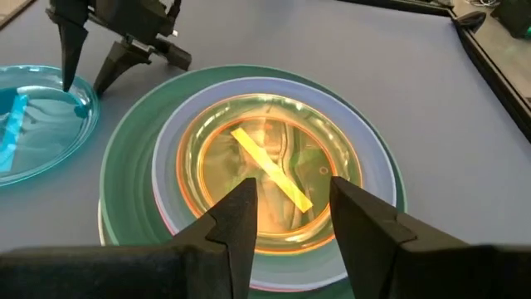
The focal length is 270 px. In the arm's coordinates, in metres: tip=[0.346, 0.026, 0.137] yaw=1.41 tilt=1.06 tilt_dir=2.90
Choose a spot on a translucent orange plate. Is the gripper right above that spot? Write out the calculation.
Translucent orange plate: pixel (270, 166)
Where the gripper would land: (254, 282)
Gap right in the picture ≈ 0.007 m
Gap up in the picture ≈ 0.085 m
Picture right, in the arm's axes = (cos(yaw), sin(yaw)) = (cos(1.41), sin(1.41)) = (0.160, 0.987)
Picture up, in the arm's axes = (-sin(yaw), cos(yaw)) = (-0.987, 0.160)
Move = gap right × picture right + gap up × picture up = 0.007 × (0.160, 0.987) + 0.085 × (-0.987, 0.160) = (-0.083, 0.021) m
New position = tip + move = (0.346, 0.026) + (-0.083, 0.021) = (0.263, 0.047) m
Distance to move = √((-0.083)² + 0.021²) = 0.086 m
Lined up (within 0.02 m)? 0.086 ≥ 0.02, so no
